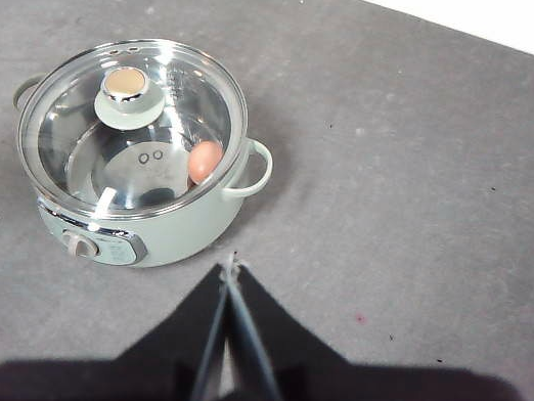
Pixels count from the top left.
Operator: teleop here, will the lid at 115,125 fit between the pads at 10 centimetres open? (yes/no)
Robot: no
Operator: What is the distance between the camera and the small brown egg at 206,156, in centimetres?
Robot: It's roughly 52.2 centimetres from the lens.
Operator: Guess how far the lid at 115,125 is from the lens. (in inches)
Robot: That's 17.4 inches.
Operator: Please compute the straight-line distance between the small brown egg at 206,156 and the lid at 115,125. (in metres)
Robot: They're about 0.118 metres apart.
